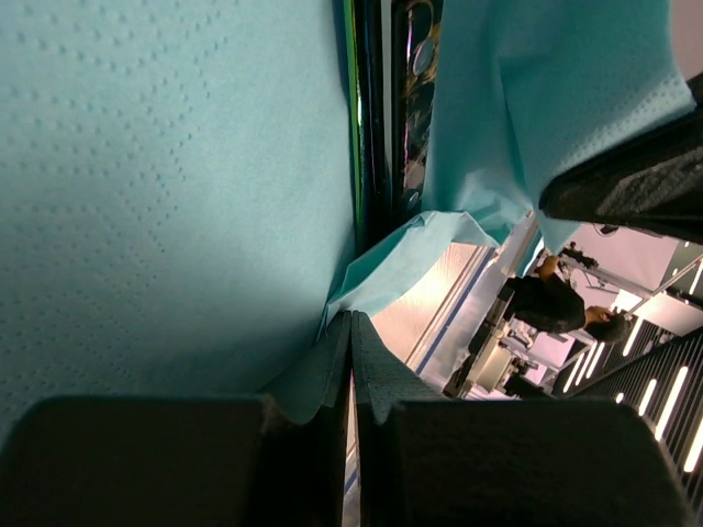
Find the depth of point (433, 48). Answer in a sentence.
It's roughly 0.108 meters from the lens.

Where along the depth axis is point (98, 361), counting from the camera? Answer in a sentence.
I'd say 0.074 meters.

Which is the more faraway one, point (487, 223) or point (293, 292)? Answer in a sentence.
Point (487, 223) is further.

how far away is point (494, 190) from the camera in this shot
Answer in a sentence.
The depth is 0.145 meters.

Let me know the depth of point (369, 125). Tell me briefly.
About 0.109 meters.

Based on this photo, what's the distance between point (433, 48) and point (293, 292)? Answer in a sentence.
The distance is about 0.074 meters.

